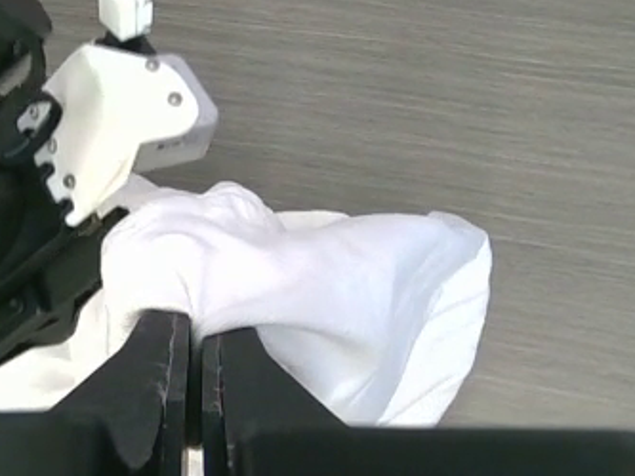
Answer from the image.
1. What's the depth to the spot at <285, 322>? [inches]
5.4 in
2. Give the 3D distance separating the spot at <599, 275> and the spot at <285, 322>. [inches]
14.6 in
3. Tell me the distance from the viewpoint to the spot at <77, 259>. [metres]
0.308 m
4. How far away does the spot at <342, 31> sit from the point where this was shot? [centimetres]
49.9 cm
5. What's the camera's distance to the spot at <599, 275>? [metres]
0.468 m
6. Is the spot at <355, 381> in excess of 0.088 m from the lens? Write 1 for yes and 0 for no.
1
